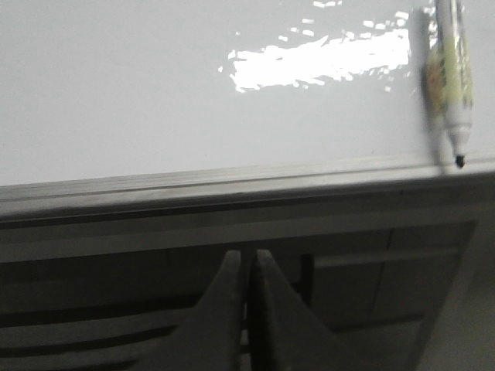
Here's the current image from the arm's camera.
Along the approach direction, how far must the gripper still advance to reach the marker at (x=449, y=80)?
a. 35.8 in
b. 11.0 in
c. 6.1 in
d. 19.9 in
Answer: c.
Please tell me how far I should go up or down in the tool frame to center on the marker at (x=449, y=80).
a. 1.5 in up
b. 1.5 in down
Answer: a.
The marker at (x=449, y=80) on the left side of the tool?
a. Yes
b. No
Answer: b.
